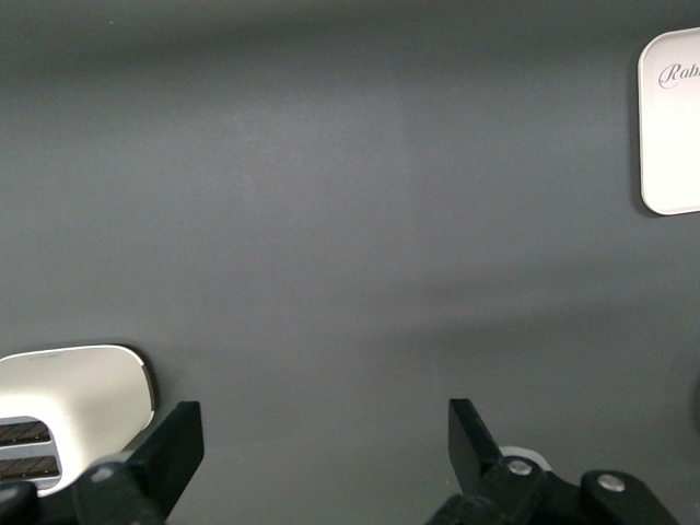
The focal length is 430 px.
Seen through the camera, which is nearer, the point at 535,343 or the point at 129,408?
the point at 129,408

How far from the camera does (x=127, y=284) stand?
588mm

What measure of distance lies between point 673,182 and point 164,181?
0.668 m

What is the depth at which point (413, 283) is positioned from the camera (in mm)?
579

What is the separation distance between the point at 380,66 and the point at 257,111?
0.545ft

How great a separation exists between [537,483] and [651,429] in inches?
26.04

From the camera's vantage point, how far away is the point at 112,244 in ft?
1.899

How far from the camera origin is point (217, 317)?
0.593 m

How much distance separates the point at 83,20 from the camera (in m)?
0.531

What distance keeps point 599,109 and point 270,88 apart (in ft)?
1.381

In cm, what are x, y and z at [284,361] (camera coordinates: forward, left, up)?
(60.2, 9.7, -13.4)

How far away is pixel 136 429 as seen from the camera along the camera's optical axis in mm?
559

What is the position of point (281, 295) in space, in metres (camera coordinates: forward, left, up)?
(0.586, 0.099, -0.040)

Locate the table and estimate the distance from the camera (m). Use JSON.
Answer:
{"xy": [325, 439], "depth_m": 0.620}

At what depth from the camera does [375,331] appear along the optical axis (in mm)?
591

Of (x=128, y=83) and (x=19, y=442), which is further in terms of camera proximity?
(x=128, y=83)

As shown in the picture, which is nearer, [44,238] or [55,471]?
[55,471]

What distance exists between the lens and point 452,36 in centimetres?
52.5

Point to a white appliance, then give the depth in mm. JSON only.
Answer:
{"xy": [77, 387], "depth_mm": 474}

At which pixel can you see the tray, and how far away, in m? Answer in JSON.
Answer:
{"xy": [673, 131], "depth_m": 0.537}
